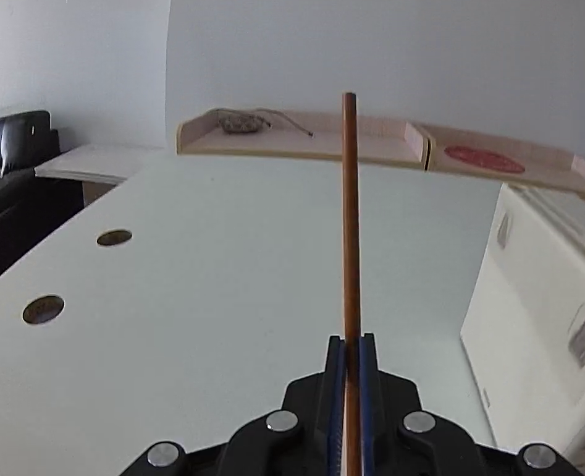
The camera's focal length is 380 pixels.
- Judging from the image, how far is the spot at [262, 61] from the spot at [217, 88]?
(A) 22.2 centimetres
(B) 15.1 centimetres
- A
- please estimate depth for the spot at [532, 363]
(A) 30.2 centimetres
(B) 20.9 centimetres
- B
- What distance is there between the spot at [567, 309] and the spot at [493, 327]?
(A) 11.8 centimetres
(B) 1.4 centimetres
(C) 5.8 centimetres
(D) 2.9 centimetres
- A
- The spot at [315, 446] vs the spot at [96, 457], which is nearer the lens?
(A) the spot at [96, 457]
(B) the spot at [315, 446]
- B
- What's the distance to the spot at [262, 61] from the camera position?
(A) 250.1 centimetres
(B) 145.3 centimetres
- B
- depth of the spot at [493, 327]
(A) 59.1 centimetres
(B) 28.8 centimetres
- B
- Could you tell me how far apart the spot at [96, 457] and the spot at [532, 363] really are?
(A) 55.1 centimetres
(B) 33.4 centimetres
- B
